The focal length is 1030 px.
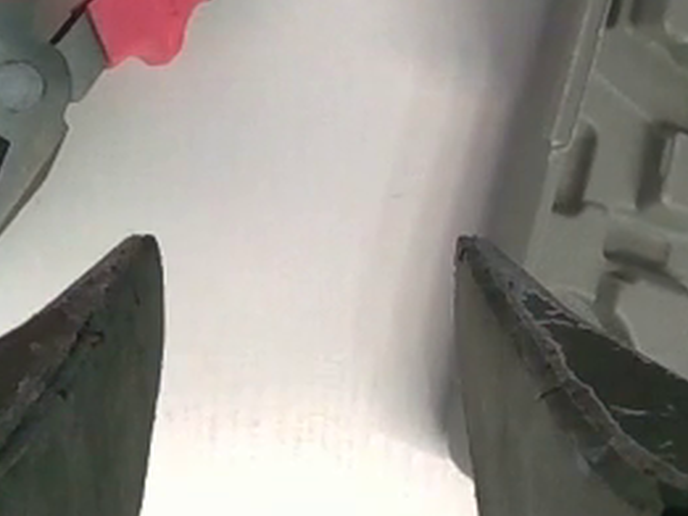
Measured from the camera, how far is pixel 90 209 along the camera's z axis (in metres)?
0.21

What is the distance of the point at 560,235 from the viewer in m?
0.25

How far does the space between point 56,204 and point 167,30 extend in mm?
44

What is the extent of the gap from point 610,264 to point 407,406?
62 mm

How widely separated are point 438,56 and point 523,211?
43 mm

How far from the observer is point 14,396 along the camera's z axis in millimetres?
91

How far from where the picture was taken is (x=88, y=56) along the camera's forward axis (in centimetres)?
19.5

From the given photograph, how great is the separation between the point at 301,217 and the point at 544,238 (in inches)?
2.27

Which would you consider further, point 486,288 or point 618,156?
point 618,156

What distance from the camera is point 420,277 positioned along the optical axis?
0.834ft

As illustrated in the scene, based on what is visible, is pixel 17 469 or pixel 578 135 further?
pixel 578 135

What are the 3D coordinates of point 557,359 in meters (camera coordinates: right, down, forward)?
(0.020, 0.009, 0.100)

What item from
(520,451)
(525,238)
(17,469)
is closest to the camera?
(17,469)

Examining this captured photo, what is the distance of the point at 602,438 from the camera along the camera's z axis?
0.266ft

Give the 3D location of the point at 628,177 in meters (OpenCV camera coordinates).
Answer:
(0.071, -0.020, 0.257)

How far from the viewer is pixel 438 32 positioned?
249mm

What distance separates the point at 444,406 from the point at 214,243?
74 mm

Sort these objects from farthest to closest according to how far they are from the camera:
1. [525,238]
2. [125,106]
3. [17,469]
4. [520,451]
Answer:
[525,238] → [125,106] → [520,451] → [17,469]

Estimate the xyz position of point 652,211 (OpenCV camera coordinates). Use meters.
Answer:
(0.078, -0.012, 0.262)

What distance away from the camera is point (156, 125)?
219mm

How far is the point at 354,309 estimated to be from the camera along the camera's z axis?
247 millimetres

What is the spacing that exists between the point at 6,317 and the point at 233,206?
0.05m

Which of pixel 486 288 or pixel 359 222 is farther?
pixel 359 222
